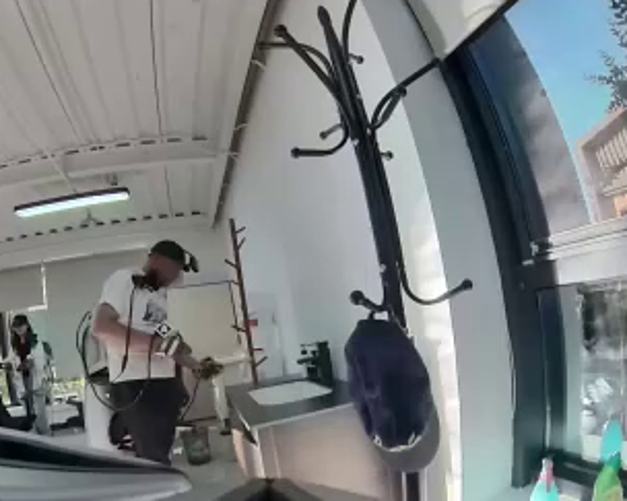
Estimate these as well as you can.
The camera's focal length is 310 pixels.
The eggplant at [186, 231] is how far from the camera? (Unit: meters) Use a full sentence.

I don't see the eggplant anywhere in the frame.

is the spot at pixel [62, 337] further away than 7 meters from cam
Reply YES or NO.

NO

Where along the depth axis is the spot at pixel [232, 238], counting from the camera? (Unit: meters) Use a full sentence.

The distance between the camera and the spot at pixel [232, 238] comes out to 1.81 meters.

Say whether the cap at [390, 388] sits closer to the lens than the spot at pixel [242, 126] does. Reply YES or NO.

YES

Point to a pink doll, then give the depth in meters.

There isn't a pink doll in this view.

